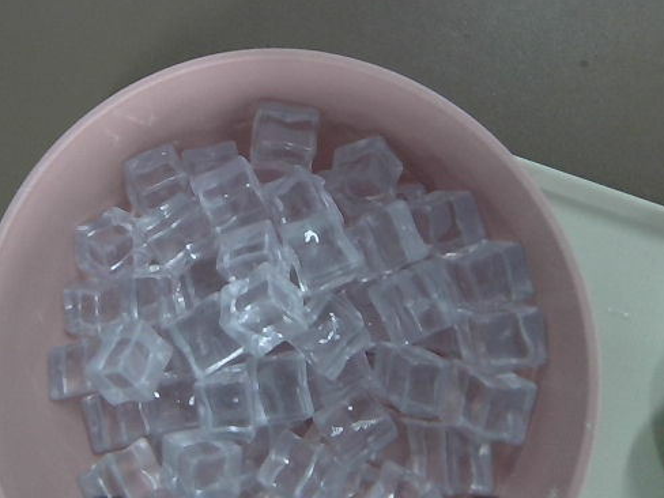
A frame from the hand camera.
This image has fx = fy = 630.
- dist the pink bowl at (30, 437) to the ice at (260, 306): 3.8 inches
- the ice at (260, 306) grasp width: 1.2 inches
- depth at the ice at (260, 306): 8.8 inches
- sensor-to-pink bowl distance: 9.0 inches
